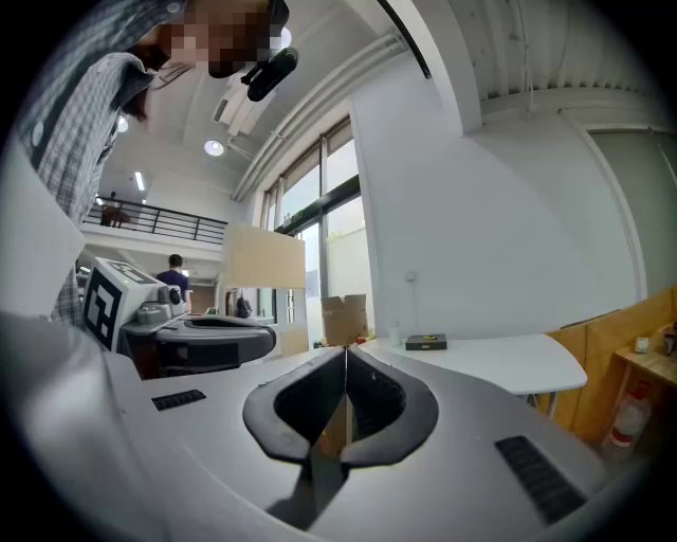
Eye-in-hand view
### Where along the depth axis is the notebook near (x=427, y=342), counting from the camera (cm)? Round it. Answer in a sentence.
Seen from the camera, the notebook near (x=427, y=342) lies at a depth of 80cm.

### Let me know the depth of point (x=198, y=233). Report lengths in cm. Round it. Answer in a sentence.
Point (x=198, y=233) appears at a camera distance of 369cm.

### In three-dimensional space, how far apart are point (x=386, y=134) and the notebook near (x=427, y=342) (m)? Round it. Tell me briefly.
Straight-line distance, point (x=386, y=134) to the notebook near (x=427, y=342): 2.06m.

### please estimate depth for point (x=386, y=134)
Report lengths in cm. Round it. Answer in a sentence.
The depth of point (x=386, y=134) is 148cm.

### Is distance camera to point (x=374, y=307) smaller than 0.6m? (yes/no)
no

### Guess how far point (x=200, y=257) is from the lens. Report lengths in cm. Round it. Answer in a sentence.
The range from the camera to point (x=200, y=257) is 375cm.

